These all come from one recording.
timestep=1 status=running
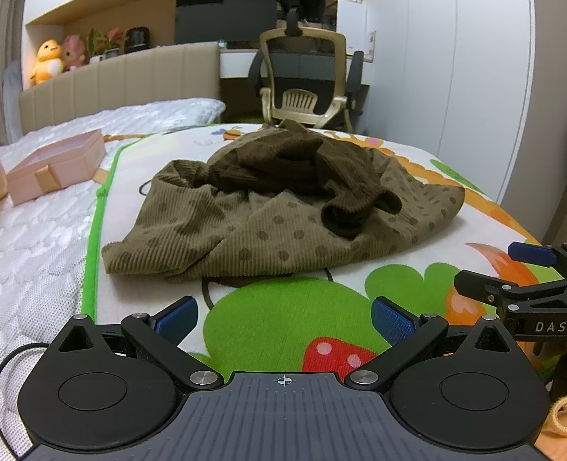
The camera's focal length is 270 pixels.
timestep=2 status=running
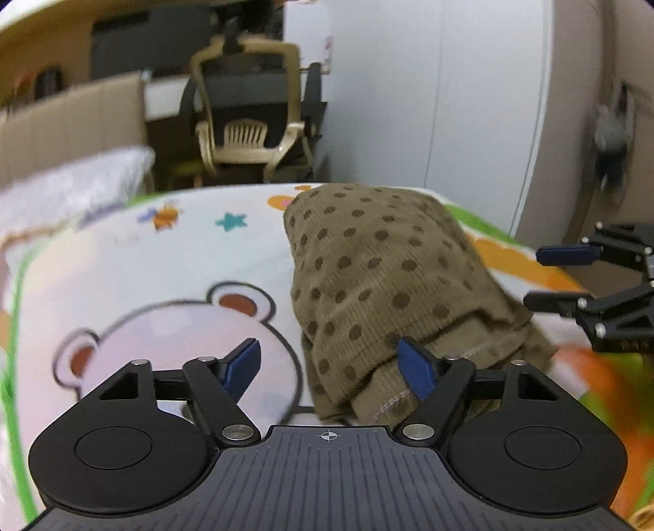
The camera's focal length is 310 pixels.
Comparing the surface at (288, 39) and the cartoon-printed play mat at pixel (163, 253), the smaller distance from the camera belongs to the cartoon-printed play mat at pixel (163, 253).
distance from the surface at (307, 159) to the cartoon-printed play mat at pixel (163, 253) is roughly 102.3 centimeters
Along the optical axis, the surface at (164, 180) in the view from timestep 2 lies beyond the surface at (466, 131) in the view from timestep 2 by 60.0 centimeters.
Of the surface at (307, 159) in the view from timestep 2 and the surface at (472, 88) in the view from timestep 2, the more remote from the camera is the surface at (307, 159) in the view from timestep 2.
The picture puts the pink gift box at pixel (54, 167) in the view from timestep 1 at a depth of 32.2 centimeters.
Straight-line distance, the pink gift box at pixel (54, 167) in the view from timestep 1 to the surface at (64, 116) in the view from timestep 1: 134.5 centimeters.
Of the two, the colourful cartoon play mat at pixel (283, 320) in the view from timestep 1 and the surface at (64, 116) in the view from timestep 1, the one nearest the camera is the colourful cartoon play mat at pixel (283, 320) in the view from timestep 1.
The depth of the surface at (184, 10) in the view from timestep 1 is 127.4 centimeters.
